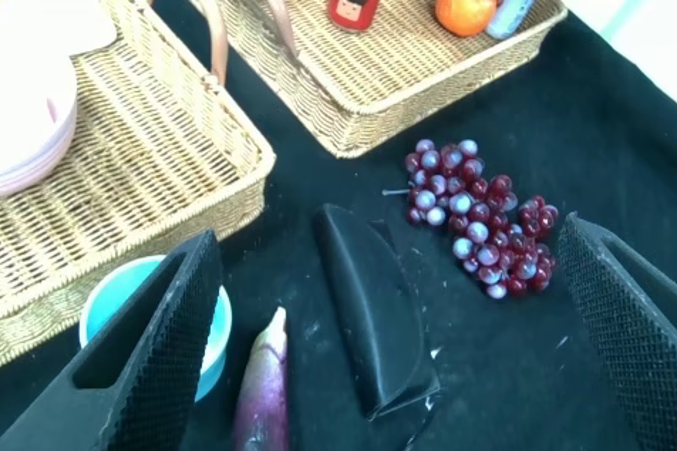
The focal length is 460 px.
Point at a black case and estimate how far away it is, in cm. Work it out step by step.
Location: (376, 320)
Edges: (348, 210), (403, 408)
Size in the image = √((403 - 348)² + (408 - 210)²) = 205 px
True size ≈ 16.8 cm
Distance = focal length × true size / size in the image = 460 × 16.8 / 205 = 37.7 cm
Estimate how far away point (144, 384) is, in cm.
8.1
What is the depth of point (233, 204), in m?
0.353
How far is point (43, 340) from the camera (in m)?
0.317
